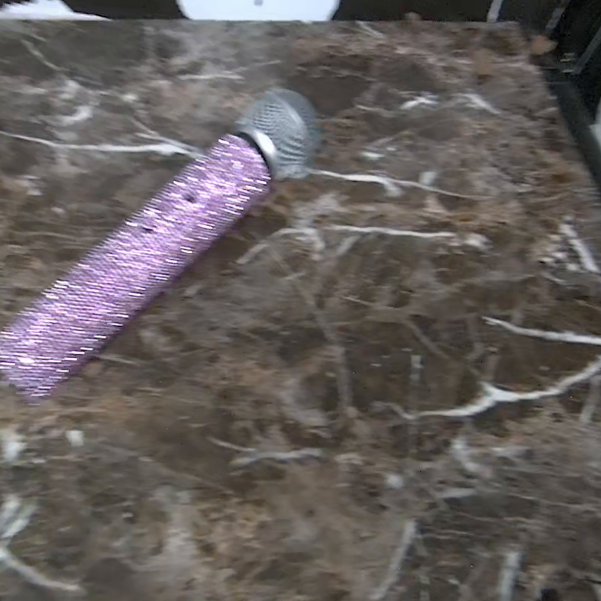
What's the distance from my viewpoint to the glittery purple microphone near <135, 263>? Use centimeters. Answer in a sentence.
The distance between the lens and the glittery purple microphone near <135, 263> is 26.7cm.
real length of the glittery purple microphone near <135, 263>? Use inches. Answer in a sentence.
At full length, the glittery purple microphone near <135, 263> measures close to 8.9in.
